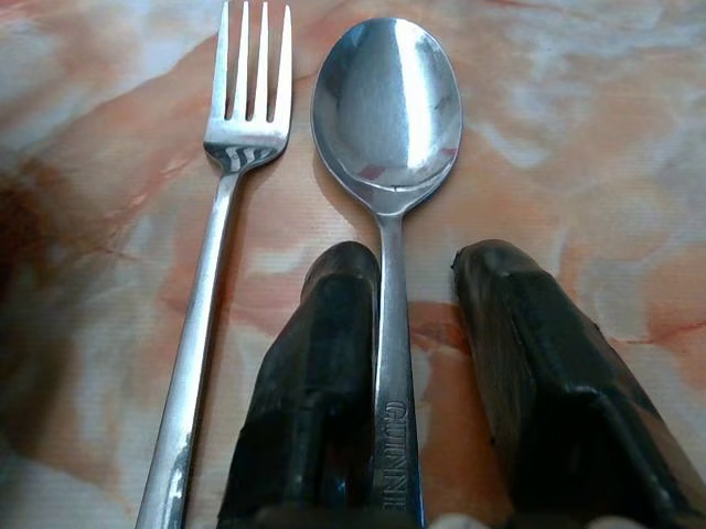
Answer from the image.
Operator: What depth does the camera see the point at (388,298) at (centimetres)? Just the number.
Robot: 9.1
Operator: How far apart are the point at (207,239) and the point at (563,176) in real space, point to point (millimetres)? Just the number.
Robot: 94
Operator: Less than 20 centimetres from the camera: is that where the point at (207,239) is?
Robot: yes
